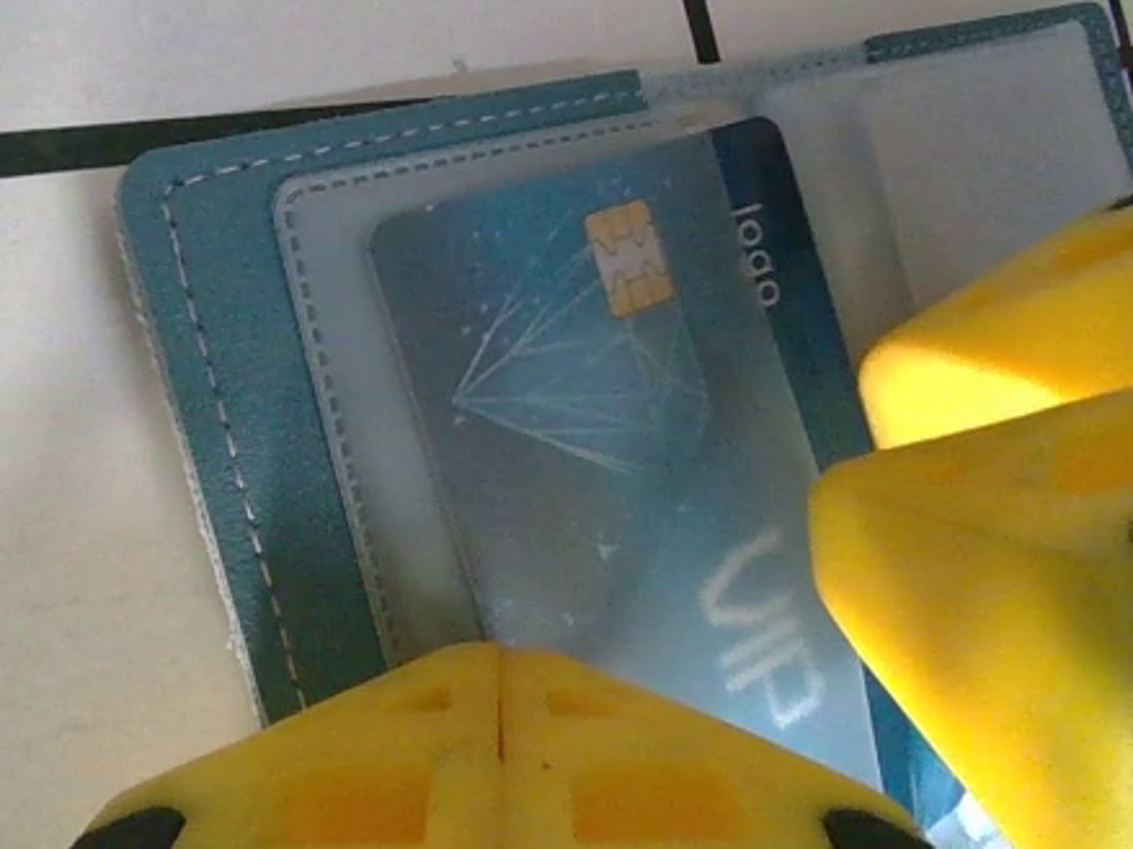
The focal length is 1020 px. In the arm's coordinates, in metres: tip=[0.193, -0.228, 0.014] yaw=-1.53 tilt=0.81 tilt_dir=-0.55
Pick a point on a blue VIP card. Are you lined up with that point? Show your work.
Blue VIP card: at (618, 331)
Spot straight below the gripper: (450, 691)
Gap right in the picture ≈ 0.013 m
Gap up in the picture ≈ 0.035 m
Picture right, in the arm's axes = (cos(yaw), sin(yaw)) = (cos(-1.53), sin(-1.53)) = (0.041, -0.999)
Picture up, in the arm's axes = (-sin(yaw), cos(yaw)) = (0.999, 0.041)
Move = gap right × picture right + gap up × picture up = 0.013 × (0.041, -0.999) + 0.035 × (0.999, 0.041) = (0.035, -0.012) m
New position = tip + move = (0.193, -0.228) + (0.035, -0.012) = (0.228, -0.240) m
Length of the move = √(0.035² + (-0.012)²) = 0.037 m
Lined up (within 0.02 m)? 0.037 ≥ 0.02, so no
